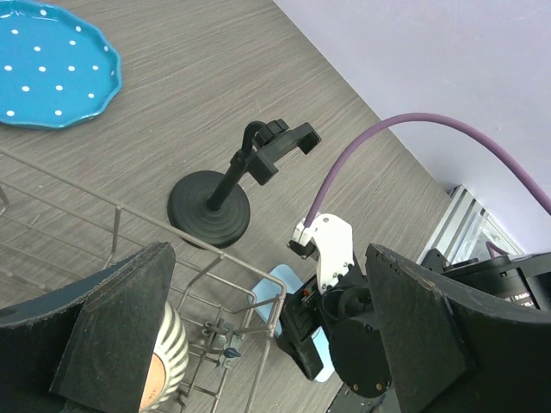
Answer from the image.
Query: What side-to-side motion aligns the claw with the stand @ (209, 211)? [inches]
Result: 3.2 left
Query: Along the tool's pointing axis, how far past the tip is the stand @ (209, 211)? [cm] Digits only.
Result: 20.0
